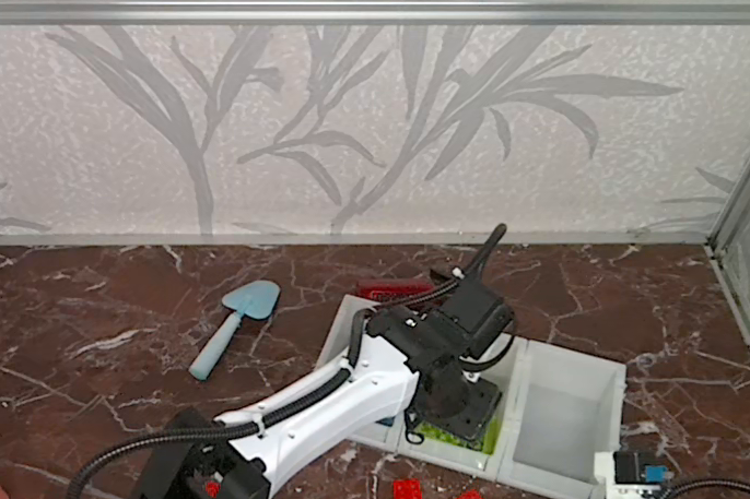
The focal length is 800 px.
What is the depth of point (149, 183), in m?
1.194
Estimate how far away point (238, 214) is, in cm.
123.9
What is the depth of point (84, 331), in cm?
112.6
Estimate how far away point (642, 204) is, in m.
1.236
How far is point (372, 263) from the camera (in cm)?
120.7
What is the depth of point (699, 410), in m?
1.042
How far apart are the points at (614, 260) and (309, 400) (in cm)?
76.7
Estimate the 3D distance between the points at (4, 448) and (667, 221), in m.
1.022
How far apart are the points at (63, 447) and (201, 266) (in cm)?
34.2
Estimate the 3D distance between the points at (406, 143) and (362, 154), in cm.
6.4
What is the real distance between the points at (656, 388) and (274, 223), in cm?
59.5
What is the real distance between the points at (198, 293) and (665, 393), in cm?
65.3
